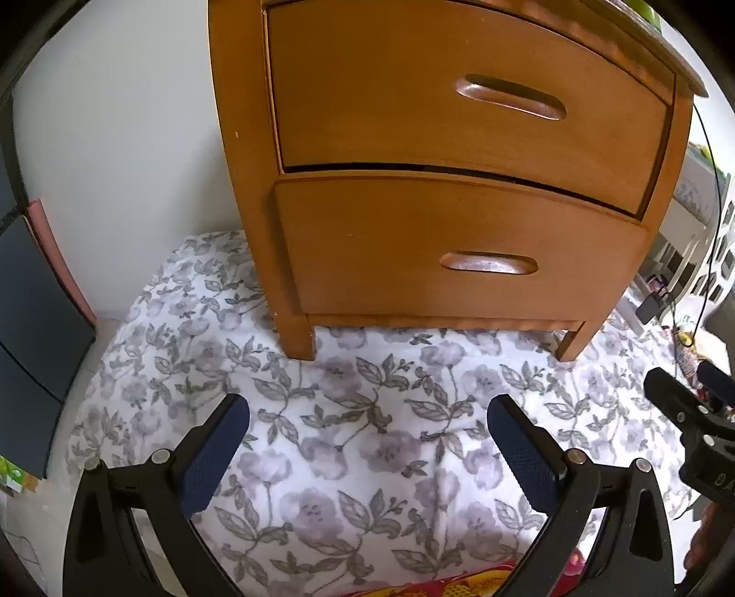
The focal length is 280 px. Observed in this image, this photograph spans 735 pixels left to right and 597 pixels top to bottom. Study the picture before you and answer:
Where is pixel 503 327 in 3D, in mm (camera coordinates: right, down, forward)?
(175, 15, 330)

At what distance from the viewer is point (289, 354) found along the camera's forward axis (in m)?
0.390

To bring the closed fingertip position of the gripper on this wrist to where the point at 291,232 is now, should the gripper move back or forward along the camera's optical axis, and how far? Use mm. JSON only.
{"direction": "forward", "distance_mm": 95}

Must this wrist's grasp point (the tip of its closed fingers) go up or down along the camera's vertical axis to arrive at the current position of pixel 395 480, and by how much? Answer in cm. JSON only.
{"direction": "down", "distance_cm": 15.6}

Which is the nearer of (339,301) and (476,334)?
(339,301)

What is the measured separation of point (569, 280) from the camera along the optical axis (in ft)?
0.808

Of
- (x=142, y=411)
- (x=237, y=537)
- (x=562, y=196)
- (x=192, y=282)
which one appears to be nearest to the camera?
(x=562, y=196)

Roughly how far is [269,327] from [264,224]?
23.2cm

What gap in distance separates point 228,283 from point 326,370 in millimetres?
292

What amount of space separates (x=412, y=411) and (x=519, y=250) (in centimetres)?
23.1

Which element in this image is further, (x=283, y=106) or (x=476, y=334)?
(x=476, y=334)

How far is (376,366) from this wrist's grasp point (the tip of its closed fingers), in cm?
26.2

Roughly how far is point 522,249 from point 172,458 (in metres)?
0.278

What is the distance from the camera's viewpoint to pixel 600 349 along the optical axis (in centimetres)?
38.9

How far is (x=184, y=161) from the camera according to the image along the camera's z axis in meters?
0.519

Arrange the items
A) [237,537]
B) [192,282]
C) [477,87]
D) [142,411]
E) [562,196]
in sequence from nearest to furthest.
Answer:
[477,87], [562,196], [237,537], [142,411], [192,282]

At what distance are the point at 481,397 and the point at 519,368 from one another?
0.084m

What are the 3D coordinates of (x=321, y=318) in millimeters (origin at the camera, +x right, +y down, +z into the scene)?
(-53, 4, 330)

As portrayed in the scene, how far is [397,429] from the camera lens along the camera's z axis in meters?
0.328

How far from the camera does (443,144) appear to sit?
186 millimetres

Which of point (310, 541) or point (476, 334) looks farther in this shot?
point (476, 334)

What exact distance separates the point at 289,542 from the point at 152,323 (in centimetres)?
46.9

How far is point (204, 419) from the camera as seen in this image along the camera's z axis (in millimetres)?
328

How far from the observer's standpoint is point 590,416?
12.28 inches

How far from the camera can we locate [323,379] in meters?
0.375

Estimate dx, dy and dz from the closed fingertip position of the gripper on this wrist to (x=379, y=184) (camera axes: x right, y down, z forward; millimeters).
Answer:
(10, -132, 62)

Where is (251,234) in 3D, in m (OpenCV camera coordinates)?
(-0.110, -0.078, 0.247)
